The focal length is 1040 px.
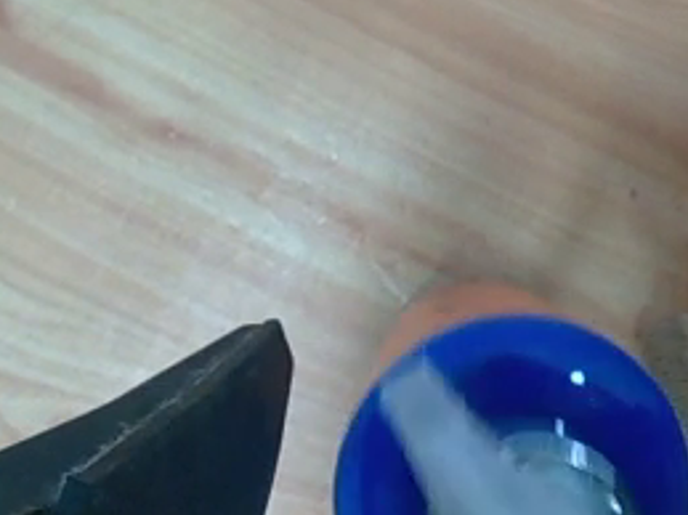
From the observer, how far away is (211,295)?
0.964 ft

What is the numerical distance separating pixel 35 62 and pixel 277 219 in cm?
7.6

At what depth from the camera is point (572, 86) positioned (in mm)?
284

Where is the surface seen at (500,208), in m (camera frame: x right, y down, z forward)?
(0.044, -0.014, 0.287)

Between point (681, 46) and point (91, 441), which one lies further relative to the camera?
point (681, 46)

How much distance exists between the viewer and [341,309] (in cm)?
29.1

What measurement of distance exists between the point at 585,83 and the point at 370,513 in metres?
0.17

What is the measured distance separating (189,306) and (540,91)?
113mm

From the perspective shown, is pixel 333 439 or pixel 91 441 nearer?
pixel 91 441

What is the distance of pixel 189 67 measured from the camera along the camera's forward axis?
292mm

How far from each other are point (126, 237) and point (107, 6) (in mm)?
62

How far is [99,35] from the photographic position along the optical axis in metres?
0.29

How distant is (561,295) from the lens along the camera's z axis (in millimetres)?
286

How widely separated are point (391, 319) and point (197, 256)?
2.17 inches

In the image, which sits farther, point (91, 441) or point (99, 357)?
point (99, 357)

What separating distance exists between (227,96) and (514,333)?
0.505 feet

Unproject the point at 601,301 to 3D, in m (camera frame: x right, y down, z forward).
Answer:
(0.072, 0.012, 0.285)

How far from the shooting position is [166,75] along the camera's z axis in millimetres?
293

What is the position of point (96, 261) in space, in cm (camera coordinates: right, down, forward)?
(-6.5, 0.1, 29.6)

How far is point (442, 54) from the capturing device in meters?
0.29

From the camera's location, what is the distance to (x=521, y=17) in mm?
285
